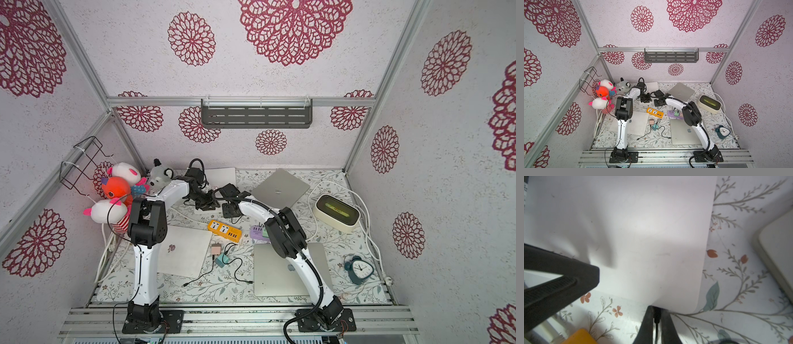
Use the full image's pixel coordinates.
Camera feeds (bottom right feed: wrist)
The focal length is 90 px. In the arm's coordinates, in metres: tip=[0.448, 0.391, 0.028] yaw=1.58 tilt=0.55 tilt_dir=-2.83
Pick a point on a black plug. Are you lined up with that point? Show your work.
Black plug: at (657, 314)
Spot straight below the gripper: (658, 310)
Offset right in the picture: about -0.001 m
Offset up in the picture: about -0.004 m
Picture right, in the arm's axes = (cos(yaw), sin(yaw)) = (cos(1.58), sin(1.58)) = (-0.009, 1.000)
Picture up, in the arm's axes = (-sin(yaw), cos(yaw)) = (-1.000, -0.009)
Move = offset right * picture right + offset up * picture up = -0.001 * (-0.009, 1.000) + (-0.004) * (-1.000, -0.009) = (0.004, -0.001) m
New position = tip + move = (0.448, 0.391) + (0.004, -0.001) = (0.452, 0.390) m
Distance to move = sqrt(0.004^2 + (-0.001)^2) = 0.004 m
Lined up (within 0.02 m)? 0.004 < 0.02, so yes
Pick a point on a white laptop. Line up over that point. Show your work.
White laptop: at (640, 227)
Spot straight below the gripper: (658, 310)
Offset right in the picture: about -0.012 m
Offset up in the picture: about 0.075 m
Picture right, in the arm's axes = (cos(yaw), sin(yaw)) = (cos(1.58), sin(1.58)) = (-0.009, 1.000)
Picture up, in the arm's axes = (-sin(yaw), cos(yaw)) = (-1.000, -0.009)
Move = offset right * picture right + offset up * picture up = -0.012 * (-0.009, 1.000) + 0.075 * (-1.000, -0.009) = (-0.075, -0.013) m
New position = tip + move = (0.448, 0.391) + (-0.075, -0.013) = (0.373, 0.378) m
Distance to move = sqrt((-0.075)^2 + (-0.013)^2) = 0.076 m
Lined up to begin with (within 0.02 m)? 0.076 >= 0.02, so no
